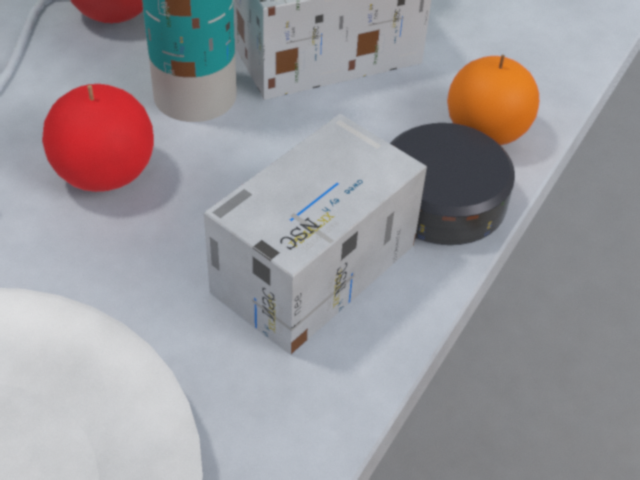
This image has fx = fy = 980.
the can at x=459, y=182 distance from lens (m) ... 0.61
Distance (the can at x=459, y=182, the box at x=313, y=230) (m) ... 0.13
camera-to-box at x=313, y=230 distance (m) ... 0.53
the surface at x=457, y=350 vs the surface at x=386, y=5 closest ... surface at x=386, y=5
